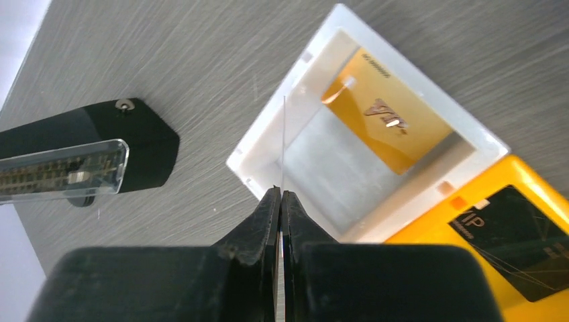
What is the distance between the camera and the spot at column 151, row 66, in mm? about 373mm
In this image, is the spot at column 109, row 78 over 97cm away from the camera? no
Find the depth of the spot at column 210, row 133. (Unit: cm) about 34.7cm
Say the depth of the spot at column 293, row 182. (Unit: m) about 0.297m
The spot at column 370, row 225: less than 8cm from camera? no
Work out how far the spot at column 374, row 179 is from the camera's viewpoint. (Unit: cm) about 25.6cm
